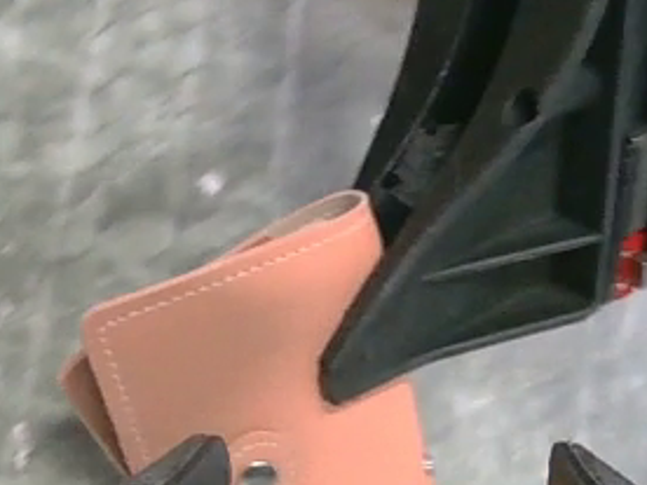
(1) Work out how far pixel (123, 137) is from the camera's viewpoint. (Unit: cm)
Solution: Around 28.0 centimeters
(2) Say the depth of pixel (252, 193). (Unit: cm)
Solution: Around 31.4 centimeters
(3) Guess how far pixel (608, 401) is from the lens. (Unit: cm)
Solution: Around 47.4 centimeters
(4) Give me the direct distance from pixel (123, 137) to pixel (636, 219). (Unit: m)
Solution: Around 0.148 meters
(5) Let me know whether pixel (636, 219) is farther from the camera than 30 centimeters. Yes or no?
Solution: No
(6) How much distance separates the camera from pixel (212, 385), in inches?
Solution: Around 8.1 inches
